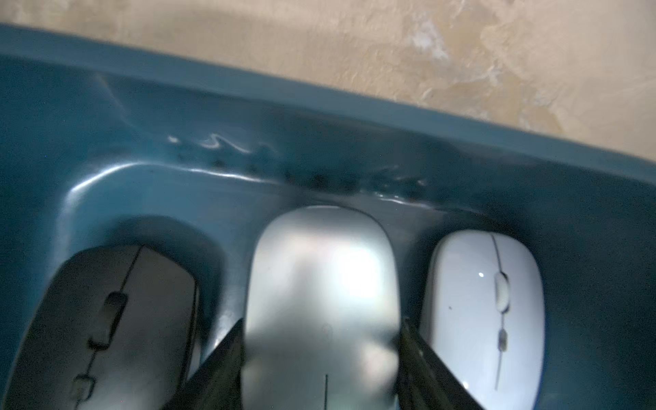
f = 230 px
Question: Give me the direct distance from the silver mouse at pixel (x=319, y=276) to the white mouse at pixel (x=486, y=302).
1: 158 mm
2: 75 mm
3: 333 mm
4: 703 mm
Answer: 2

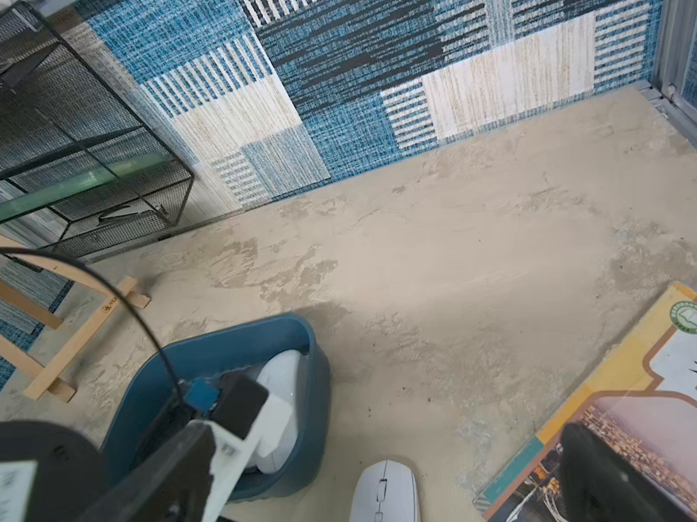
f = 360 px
Question: Give me the direct distance from the surface at (x=117, y=53) to the surface at (x=88, y=519).
1: 438 mm
2: 1046 mm
3: 677 mm
4: 283 mm
Answer: 3

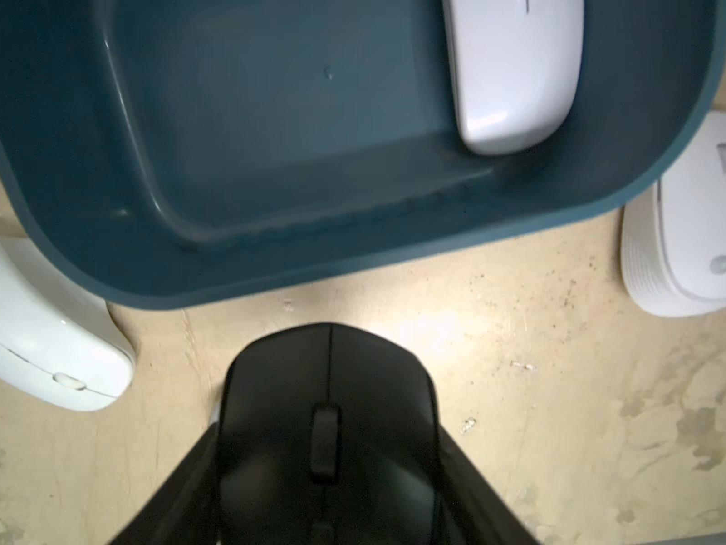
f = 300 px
Question: Give me the direct distance from the surface at (x=233, y=450) to the surface at (x=431, y=403).
1: 29 mm
2: 49 mm
Answer: 2

